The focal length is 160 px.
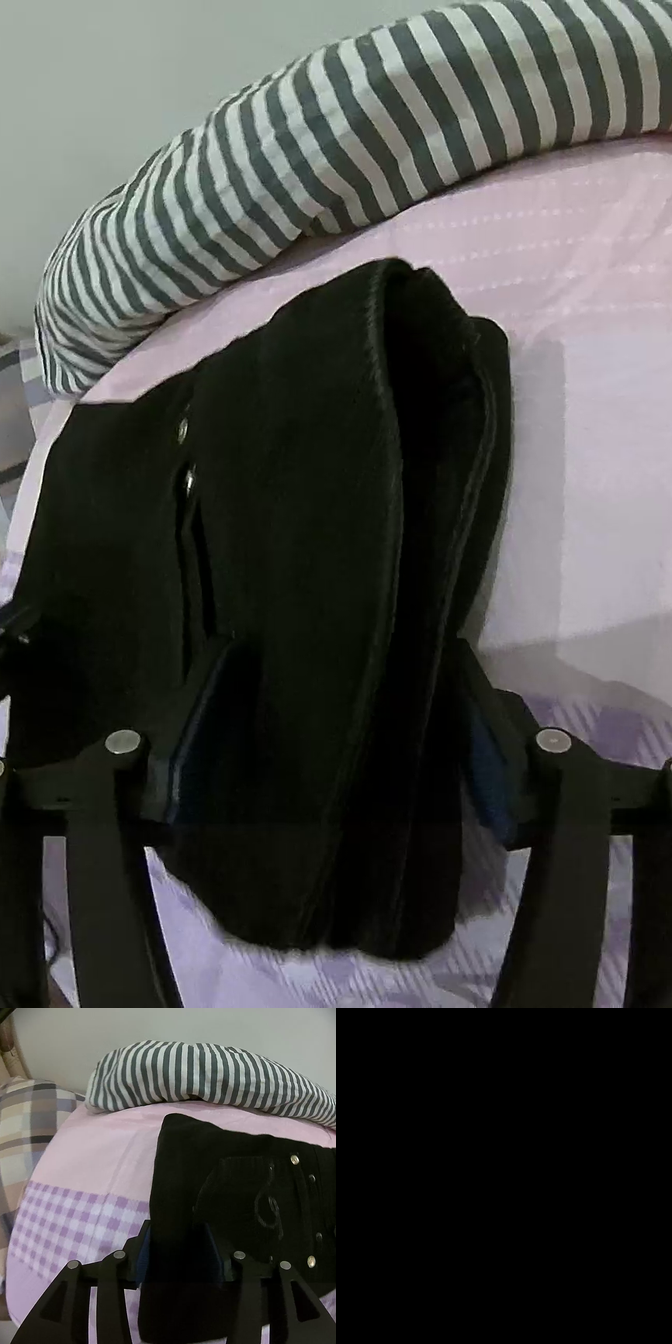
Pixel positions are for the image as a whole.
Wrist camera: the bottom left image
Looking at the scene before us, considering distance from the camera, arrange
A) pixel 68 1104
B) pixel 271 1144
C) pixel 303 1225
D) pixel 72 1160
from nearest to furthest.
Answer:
pixel 303 1225 < pixel 271 1144 < pixel 72 1160 < pixel 68 1104

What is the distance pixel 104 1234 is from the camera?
158mm

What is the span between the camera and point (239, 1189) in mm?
135

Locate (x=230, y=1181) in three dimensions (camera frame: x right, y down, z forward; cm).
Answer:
(5.8, 0.5, 13.9)

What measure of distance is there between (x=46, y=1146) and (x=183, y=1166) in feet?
0.95

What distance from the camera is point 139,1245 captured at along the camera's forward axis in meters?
0.09

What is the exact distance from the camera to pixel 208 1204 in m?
0.13

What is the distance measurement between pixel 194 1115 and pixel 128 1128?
105 mm

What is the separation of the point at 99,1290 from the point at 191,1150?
13.6 centimetres

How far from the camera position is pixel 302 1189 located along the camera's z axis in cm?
12.0

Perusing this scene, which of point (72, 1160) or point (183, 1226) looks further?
point (72, 1160)

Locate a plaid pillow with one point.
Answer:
(9, 1142)

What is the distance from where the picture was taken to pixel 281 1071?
0.583 ft

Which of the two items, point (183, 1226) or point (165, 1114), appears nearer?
point (183, 1226)

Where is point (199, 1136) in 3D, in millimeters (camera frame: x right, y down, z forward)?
(33, -40, 159)

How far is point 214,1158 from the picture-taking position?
0.15 meters

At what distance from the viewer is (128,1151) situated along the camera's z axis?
0.701 ft

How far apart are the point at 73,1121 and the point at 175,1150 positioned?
249mm
